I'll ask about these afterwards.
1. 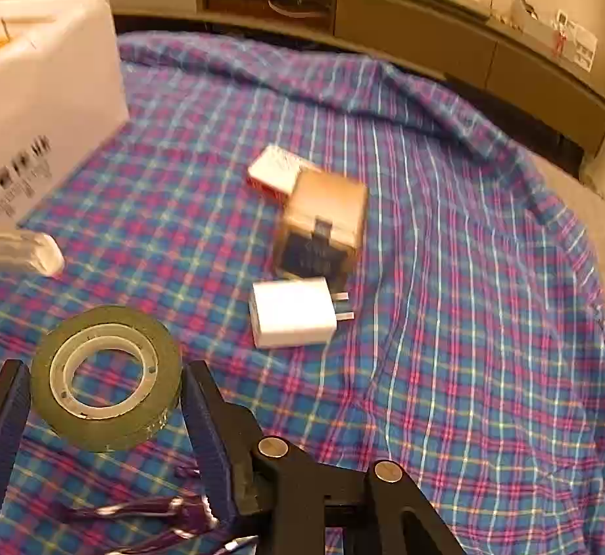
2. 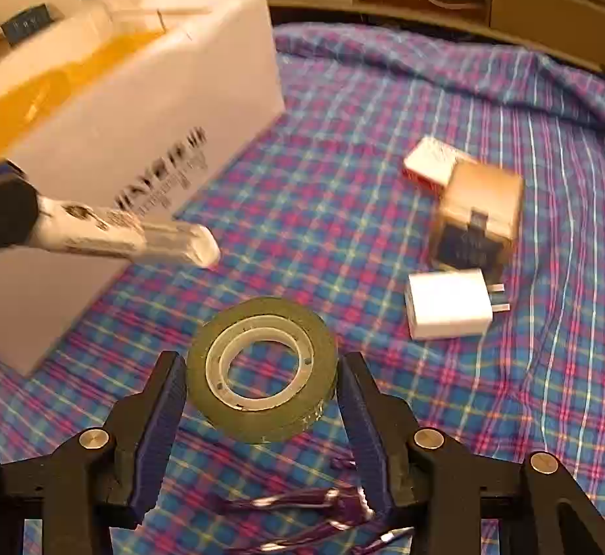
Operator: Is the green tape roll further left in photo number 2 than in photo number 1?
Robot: no
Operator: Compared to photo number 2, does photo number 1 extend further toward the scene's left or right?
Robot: right
